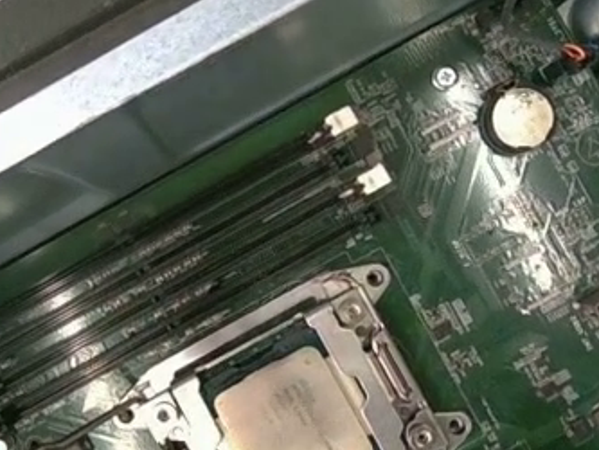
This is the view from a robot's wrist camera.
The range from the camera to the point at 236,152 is 234 millimetres.
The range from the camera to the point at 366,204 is 237 millimetres.
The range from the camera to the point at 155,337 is 231 millimetres.
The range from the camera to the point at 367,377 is 231 millimetres.
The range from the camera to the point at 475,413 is 241 millimetres.
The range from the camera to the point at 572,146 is 246 millimetres.
